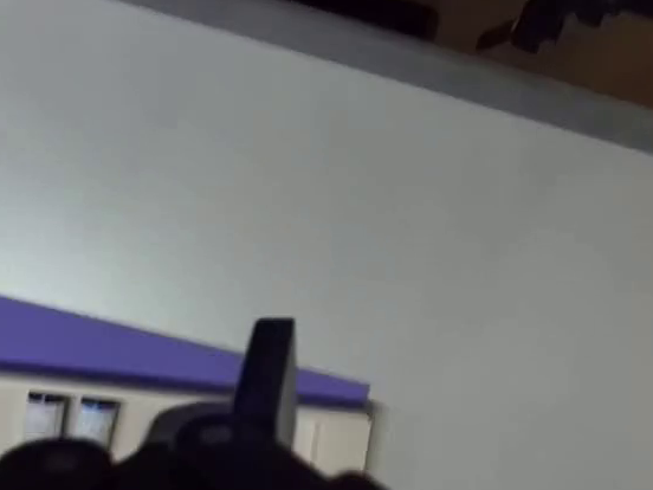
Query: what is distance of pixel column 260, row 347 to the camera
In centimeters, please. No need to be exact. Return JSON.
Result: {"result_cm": 14}
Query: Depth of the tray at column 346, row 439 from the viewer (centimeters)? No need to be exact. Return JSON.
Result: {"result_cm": 62}
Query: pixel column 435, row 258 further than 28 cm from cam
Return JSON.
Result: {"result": true}
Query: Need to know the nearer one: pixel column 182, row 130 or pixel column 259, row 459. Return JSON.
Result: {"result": "pixel column 259, row 459"}
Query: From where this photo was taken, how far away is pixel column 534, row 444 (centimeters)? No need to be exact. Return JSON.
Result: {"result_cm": 67}
